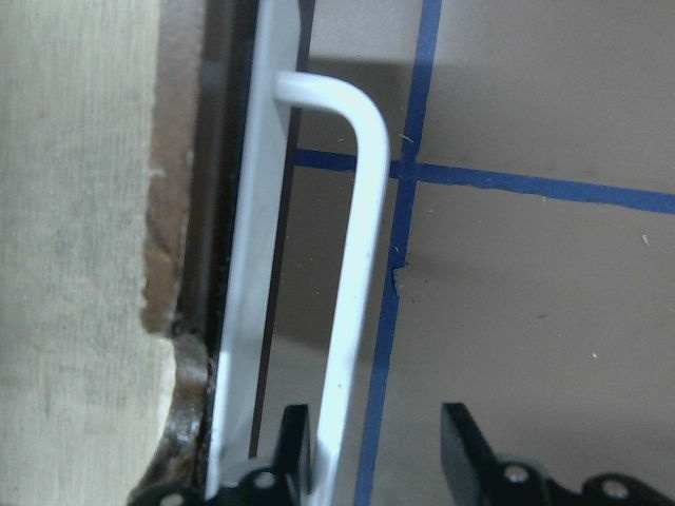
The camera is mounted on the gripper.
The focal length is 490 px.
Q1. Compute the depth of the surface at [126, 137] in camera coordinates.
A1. 169 millimetres

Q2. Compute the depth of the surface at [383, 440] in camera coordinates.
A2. 289 millimetres

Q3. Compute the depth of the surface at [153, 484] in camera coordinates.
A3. 124 millimetres

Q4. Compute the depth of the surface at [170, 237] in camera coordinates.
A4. 112 millimetres

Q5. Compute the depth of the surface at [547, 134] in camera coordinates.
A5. 245 millimetres

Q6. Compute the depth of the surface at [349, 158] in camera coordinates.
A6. 270 millimetres

